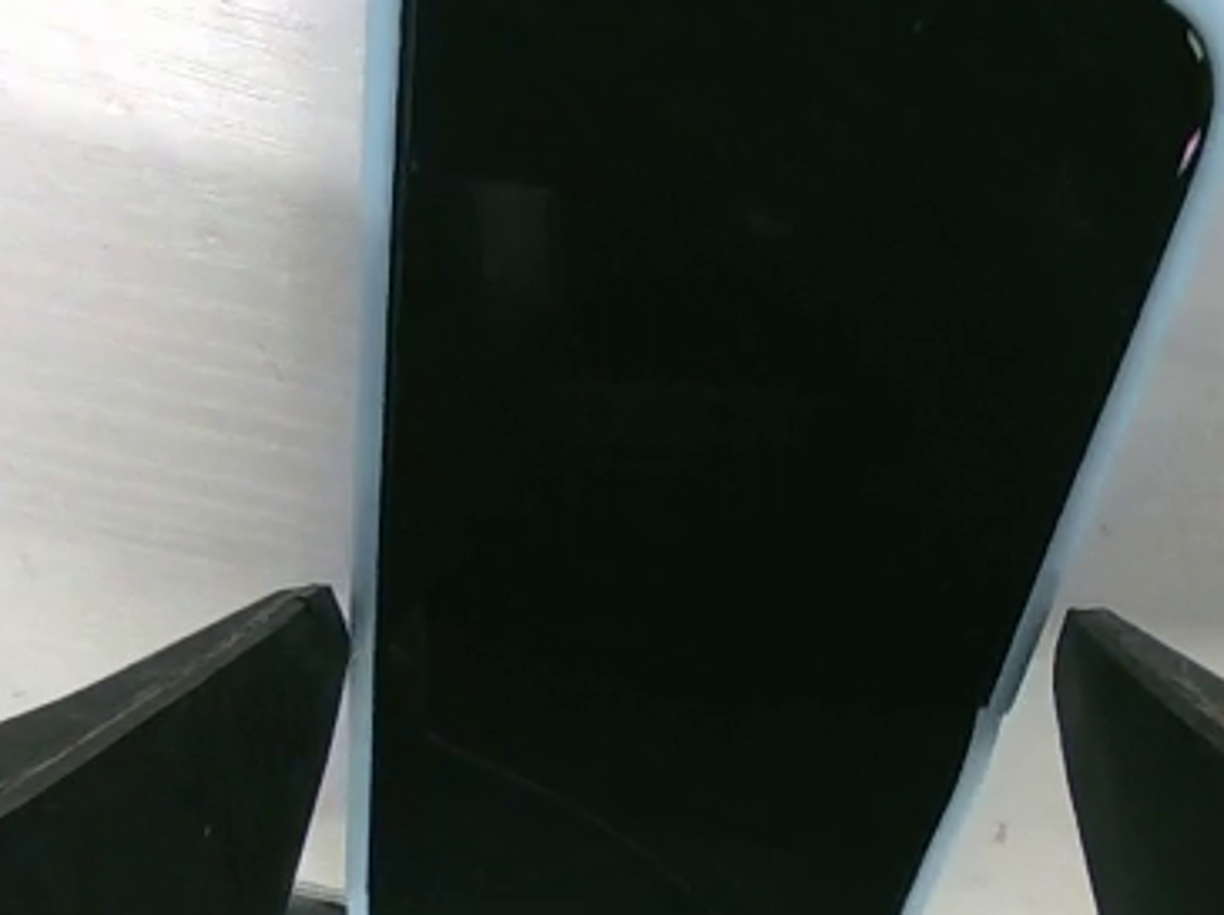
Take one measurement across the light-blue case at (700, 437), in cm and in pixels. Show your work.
True size ≈ 7.9 cm
Opposite edges: (364, 370), (1091, 515)
Size in pixels = sqrt((1091 - 364)^2 + (515 - 370)^2) = 741 px
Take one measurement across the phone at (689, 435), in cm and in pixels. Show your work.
True size ≈ 7.8 cm
Opposite edges: (366, 373), (1084, 511)
Size in pixels = sqrt((1084 - 366)^2 + (511 - 373)^2) = 731 px
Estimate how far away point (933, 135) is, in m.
0.121
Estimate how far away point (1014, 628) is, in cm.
15.1
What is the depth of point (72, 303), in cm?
14.1
